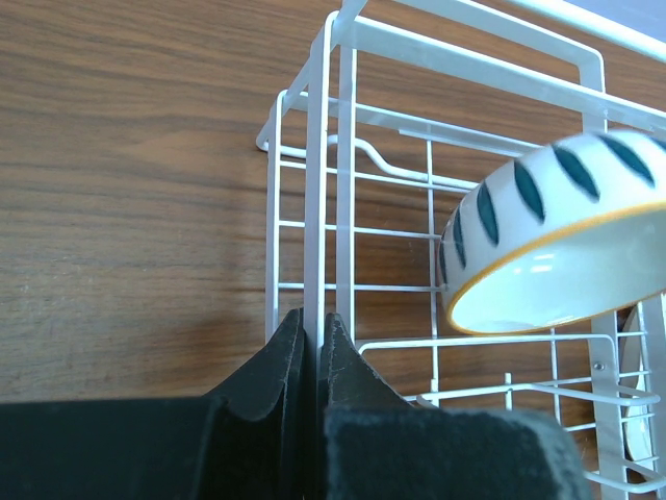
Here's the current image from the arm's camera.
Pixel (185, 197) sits 202 millimeters from the camera.
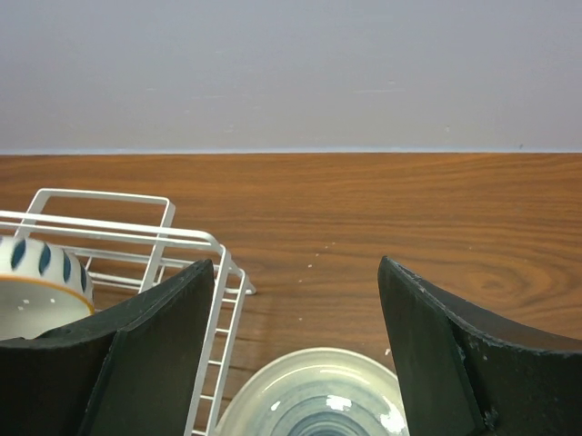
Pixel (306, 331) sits 343 millimeters from the camera.
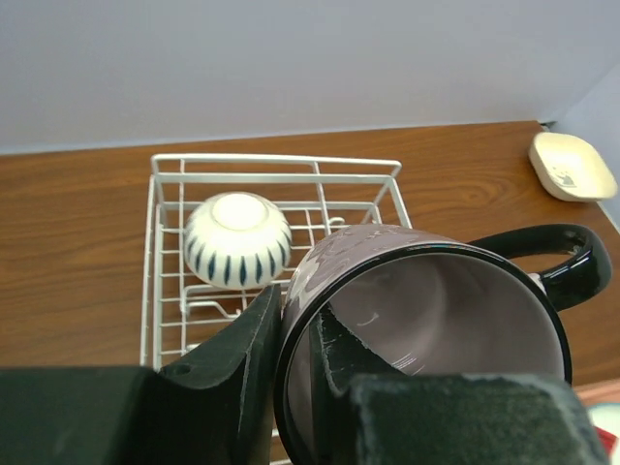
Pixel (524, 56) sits 588 millimeters from the camera.
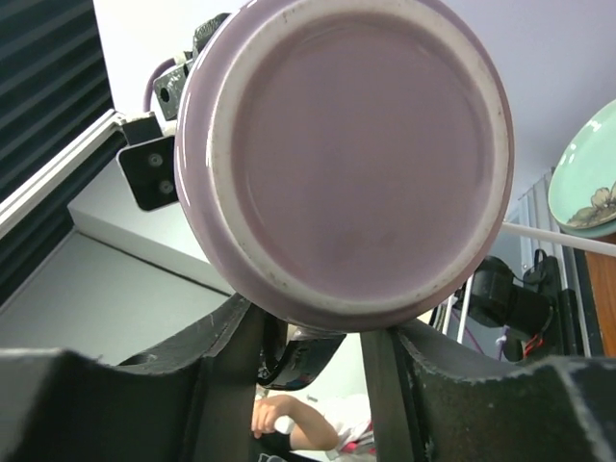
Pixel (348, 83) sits 81 millimeters from the camera.
